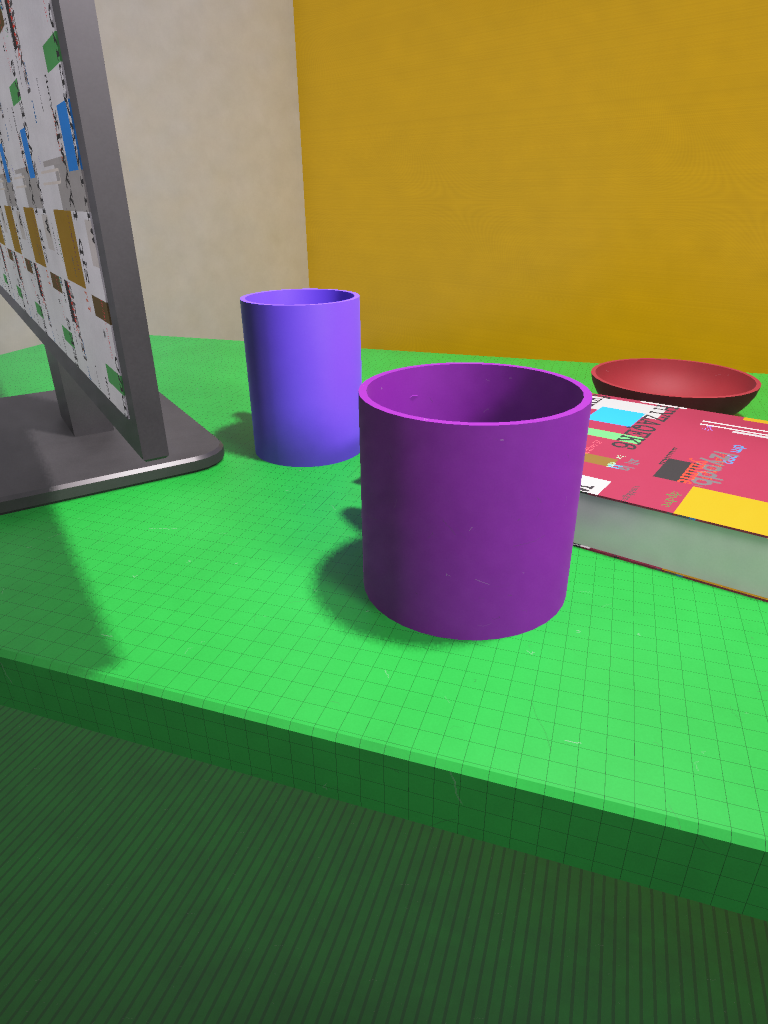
[request] What's the actual width across the mug at pixel <470, 495> in mm?
[reply] Close to 82 mm.
[request] between the mug at pixel <470, 495> and the bowl at pixel <677, 383> which is further from camera
[reply] That's the bowl.
